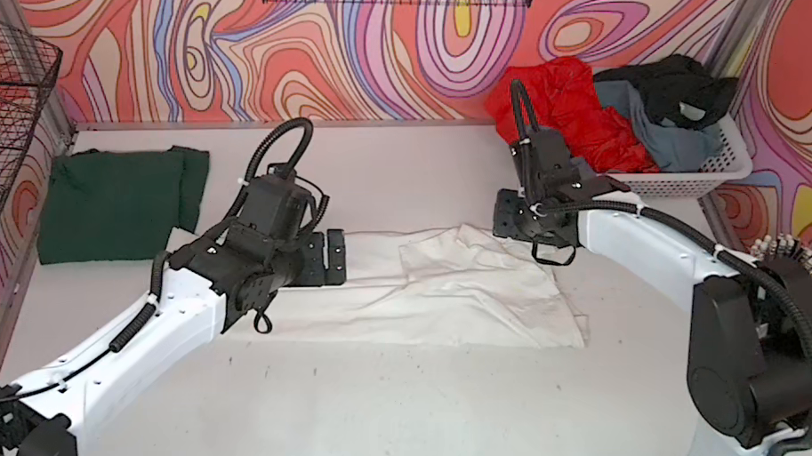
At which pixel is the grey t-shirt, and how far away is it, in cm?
(671, 147), 107.6 cm
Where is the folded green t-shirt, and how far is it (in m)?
(88, 212), 1.087 m
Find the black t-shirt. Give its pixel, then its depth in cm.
(680, 92), 113.5 cm
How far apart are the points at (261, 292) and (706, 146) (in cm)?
86.6
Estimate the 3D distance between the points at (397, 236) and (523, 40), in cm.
42.7
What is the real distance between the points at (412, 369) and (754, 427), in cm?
48.5
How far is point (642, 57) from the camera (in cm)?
119.4
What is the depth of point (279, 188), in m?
0.650
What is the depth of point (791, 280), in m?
0.517
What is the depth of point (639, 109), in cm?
111.9
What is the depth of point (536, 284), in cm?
100.2
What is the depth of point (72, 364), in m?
0.477
